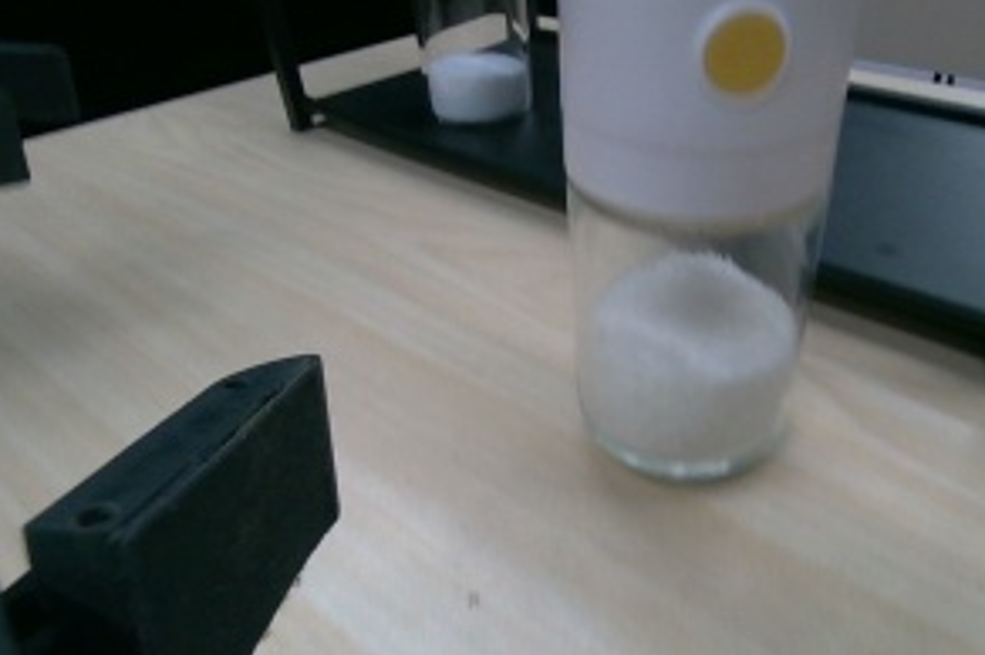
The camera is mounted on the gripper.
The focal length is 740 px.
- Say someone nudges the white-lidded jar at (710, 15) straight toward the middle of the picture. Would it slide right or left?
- left
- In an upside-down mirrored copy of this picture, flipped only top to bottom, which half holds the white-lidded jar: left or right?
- right
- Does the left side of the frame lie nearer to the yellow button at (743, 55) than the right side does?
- no
